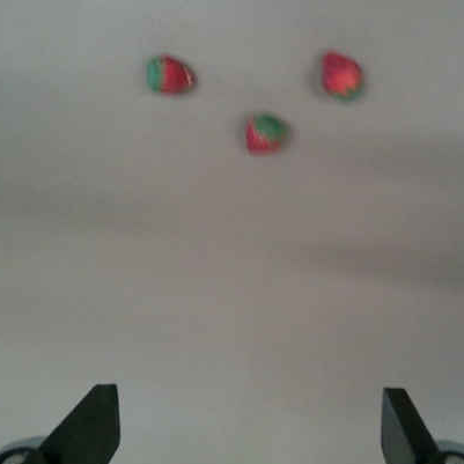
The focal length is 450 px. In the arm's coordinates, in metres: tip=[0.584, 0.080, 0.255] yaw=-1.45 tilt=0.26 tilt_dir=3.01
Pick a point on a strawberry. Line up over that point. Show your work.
Strawberry: pixel (169, 75)
Going straight down, the gripper lands at: (287, 196)
Error right in the image ≈ -0.091 m
Error up in the image ≈ 0.106 m
Image right, in the arm's axes = (cos(yaw), sin(yaw)) = (cos(-1.45), sin(-1.45)) = (0.121, -0.993)
Image up, in the arm's axes = (-sin(yaw), cos(yaw)) = (0.993, 0.121)
Move = error right * image right + error up * image up = -0.091 * (0.121, -0.993) + 0.106 * (0.993, 0.121) = (0.094, 0.103) m
Target = tip + move = (0.584, 0.080) + (0.094, 0.103) = (0.678, 0.183) m
Distance to move = sqrt(0.094^2 + 0.103^2) = 0.139 m
Already lined up (within 0.02 m)? 0.139 >= 0.02, so no
